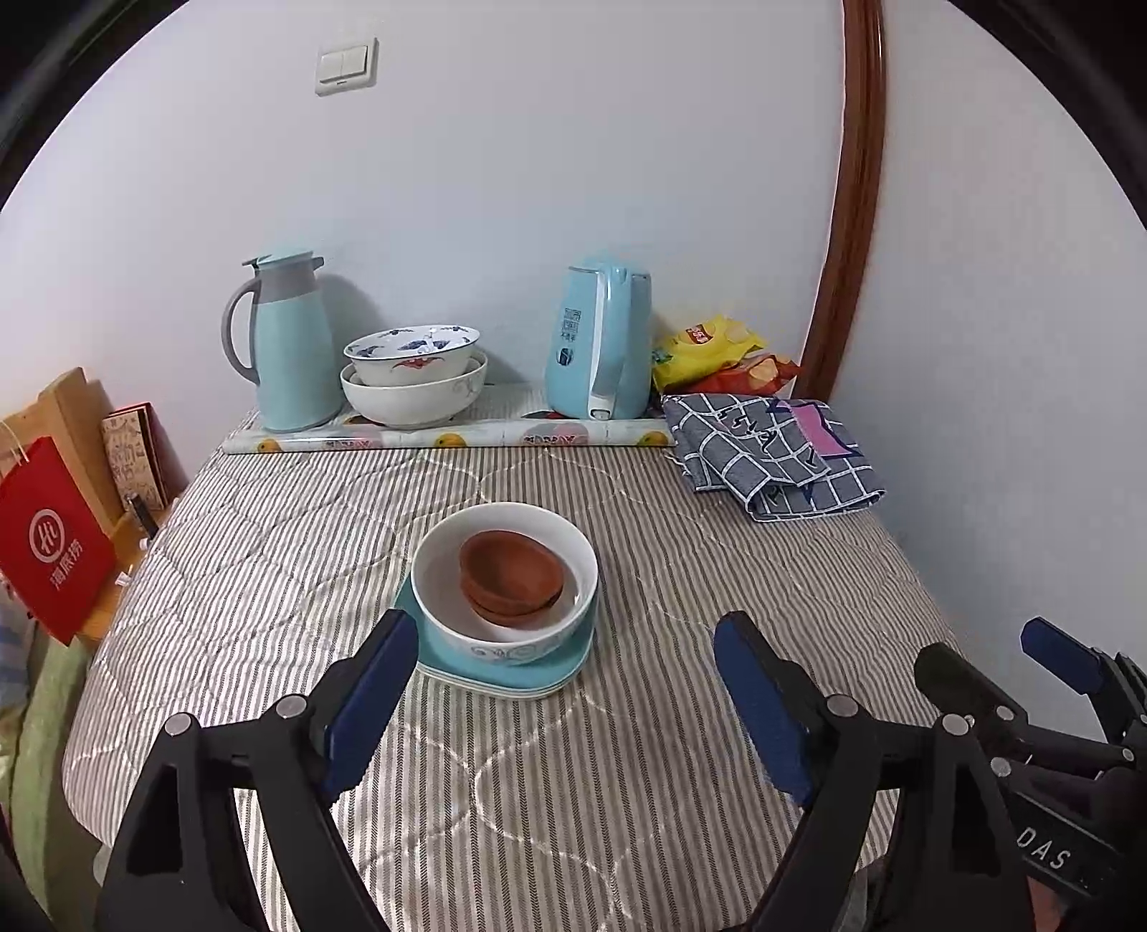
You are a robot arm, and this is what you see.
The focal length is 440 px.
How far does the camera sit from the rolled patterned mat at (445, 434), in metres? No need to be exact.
0.50m

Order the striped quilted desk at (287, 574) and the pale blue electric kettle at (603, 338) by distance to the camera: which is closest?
the striped quilted desk

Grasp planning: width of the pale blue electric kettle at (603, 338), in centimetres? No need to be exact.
13cm

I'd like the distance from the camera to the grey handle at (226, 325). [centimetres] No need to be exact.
40cm

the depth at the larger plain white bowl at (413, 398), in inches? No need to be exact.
18in

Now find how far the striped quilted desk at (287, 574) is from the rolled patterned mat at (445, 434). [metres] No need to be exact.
0.24m

